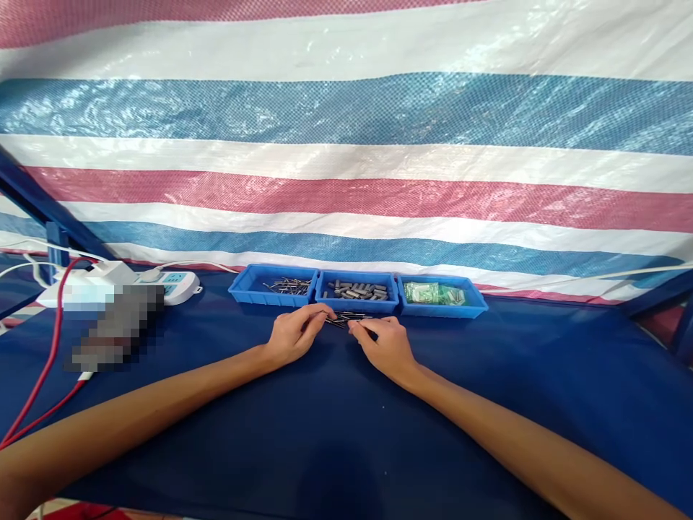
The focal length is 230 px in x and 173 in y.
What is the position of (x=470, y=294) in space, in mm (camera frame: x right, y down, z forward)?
(239, 88, 439)

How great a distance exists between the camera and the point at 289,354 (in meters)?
0.30

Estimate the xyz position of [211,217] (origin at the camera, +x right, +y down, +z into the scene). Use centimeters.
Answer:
(-22.9, -9.6, 38.0)

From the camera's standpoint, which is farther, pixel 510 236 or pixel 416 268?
pixel 416 268

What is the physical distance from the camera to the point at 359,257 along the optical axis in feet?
1.42

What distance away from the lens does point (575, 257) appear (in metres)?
0.40

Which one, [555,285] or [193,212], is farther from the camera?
[555,285]

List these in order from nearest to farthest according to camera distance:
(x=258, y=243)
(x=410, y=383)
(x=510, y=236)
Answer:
(x=410, y=383) < (x=510, y=236) < (x=258, y=243)

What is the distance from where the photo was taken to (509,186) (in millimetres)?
314

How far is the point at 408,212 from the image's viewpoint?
0.35 m

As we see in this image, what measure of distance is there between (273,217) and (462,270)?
1.236ft

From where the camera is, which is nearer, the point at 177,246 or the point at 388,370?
the point at 388,370

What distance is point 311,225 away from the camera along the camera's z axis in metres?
0.39

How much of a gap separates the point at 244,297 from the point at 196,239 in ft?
0.57

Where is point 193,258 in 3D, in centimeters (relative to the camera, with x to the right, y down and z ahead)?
(-33.2, -0.6, 48.6)

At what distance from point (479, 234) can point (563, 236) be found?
126mm

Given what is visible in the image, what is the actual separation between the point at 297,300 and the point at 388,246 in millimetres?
210

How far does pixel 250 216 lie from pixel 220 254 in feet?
0.59

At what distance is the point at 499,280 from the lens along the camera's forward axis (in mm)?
454

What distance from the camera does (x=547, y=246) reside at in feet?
1.25

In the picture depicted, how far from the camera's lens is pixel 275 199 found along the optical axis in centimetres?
33.2

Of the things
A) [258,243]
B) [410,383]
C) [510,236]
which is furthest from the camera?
[258,243]

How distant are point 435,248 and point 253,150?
34.9 centimetres
